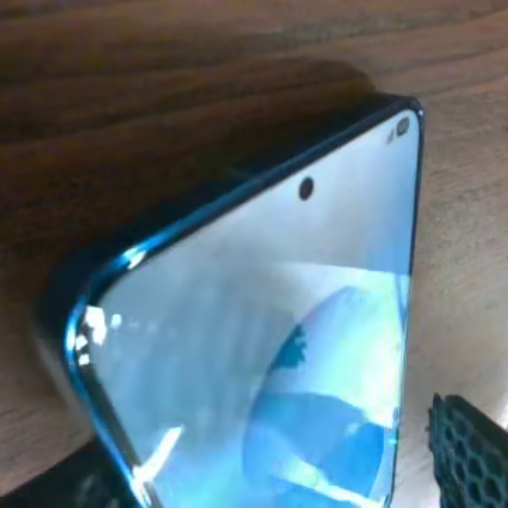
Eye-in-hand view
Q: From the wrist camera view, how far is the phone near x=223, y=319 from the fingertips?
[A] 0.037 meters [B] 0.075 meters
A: A
